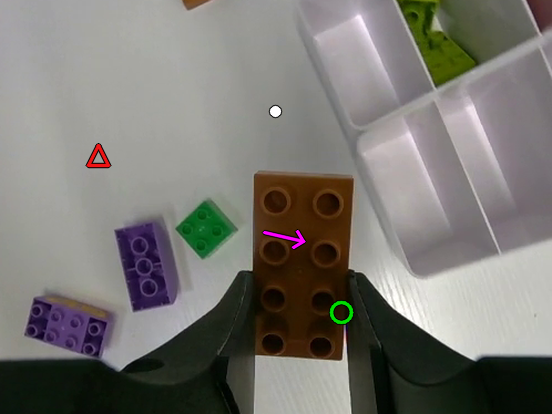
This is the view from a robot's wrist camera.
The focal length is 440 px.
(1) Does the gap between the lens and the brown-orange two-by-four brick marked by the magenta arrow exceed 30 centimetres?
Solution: No
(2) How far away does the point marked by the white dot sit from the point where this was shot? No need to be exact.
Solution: Approximately 34 centimetres
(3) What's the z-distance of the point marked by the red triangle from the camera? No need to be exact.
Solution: Approximately 36 centimetres
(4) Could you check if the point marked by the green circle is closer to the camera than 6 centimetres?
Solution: No
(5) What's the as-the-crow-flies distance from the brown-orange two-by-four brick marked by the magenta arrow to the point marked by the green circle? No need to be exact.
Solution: Approximately 4 centimetres
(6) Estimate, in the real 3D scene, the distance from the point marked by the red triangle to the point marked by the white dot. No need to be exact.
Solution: Approximately 15 centimetres
